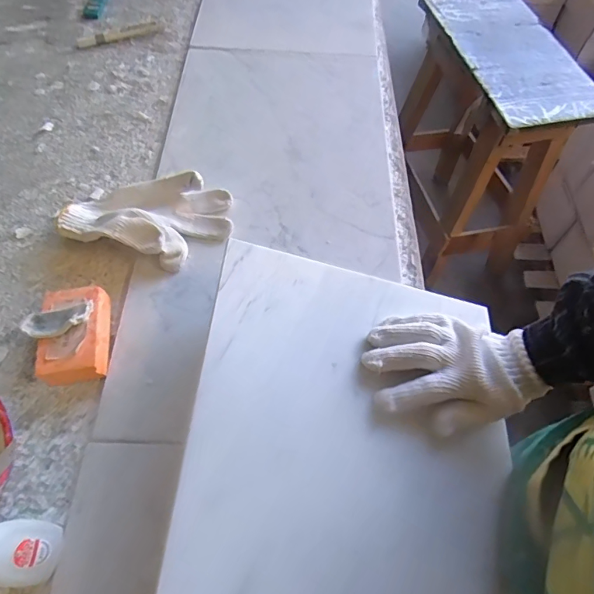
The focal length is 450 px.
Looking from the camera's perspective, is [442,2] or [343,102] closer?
[343,102]

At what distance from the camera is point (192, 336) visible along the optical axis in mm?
462

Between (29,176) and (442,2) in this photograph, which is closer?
(29,176)

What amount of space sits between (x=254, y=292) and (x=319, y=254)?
0.129m

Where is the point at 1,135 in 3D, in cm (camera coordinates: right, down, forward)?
(-39.9, -21.8, 60.7)

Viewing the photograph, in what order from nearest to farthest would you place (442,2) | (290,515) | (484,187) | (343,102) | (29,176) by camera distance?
(290,515) → (29,176) → (343,102) → (442,2) → (484,187)

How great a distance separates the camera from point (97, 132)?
61.8cm

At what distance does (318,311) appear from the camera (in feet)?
1.425

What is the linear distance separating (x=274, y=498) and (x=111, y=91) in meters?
0.612

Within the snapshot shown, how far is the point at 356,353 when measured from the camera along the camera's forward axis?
1.391 feet

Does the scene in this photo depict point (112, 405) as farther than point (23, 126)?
No

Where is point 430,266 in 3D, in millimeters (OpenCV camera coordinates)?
(379, -85, 1270)

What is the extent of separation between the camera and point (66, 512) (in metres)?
0.390

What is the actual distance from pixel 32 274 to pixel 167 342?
18.5 centimetres

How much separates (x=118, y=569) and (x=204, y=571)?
106 mm

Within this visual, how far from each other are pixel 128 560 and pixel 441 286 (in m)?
1.098

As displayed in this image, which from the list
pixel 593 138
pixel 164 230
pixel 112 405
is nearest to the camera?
pixel 112 405

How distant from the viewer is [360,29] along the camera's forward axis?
0.764 meters

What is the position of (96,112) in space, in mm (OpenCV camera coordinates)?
(-284, -261, 636)

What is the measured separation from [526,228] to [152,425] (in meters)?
1.219

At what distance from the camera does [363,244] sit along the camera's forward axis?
0.532 meters

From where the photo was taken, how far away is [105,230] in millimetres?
478

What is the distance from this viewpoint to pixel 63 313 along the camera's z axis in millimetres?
442
